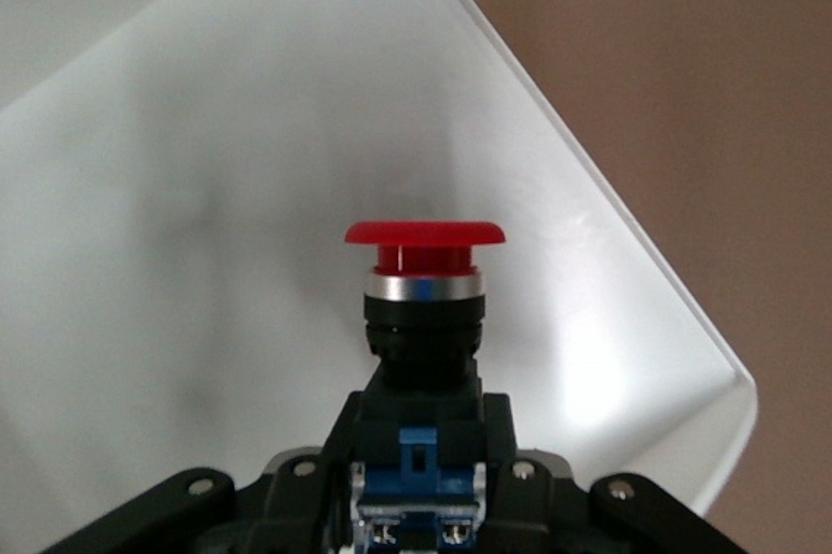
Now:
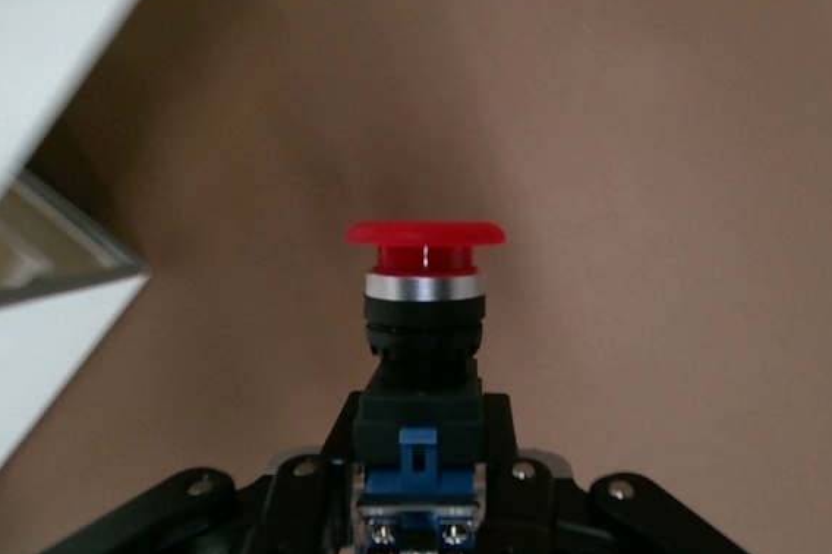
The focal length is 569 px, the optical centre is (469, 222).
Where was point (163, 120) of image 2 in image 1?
hidden
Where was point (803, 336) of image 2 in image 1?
out of view
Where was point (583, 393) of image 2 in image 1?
out of view
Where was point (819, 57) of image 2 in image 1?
out of view
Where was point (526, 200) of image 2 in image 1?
out of view
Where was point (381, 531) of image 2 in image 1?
moved
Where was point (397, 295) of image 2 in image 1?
moved
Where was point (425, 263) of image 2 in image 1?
moved
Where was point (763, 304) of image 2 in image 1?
out of view
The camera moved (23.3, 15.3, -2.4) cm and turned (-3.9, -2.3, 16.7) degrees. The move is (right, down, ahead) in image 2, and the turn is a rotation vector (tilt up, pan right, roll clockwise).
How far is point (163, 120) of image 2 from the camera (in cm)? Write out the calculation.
Same point in image 1: hidden, so can't triangulate
Depth by eye: about 37.1 cm
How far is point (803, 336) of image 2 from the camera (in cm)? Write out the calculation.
Same point in image 1: out of view, so can't triangulate
Depth by eye: about 35.2 cm
